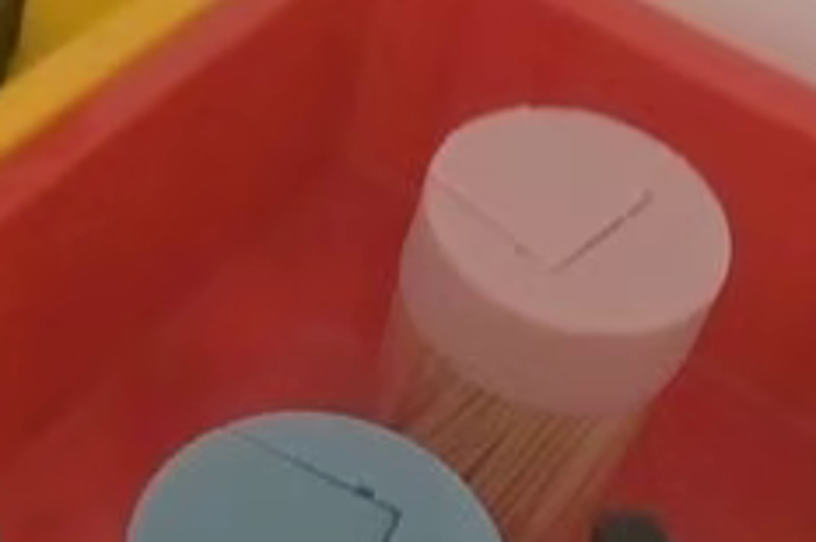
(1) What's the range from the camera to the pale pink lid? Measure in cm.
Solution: 20.9 cm.
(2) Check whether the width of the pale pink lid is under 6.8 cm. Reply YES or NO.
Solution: YES.
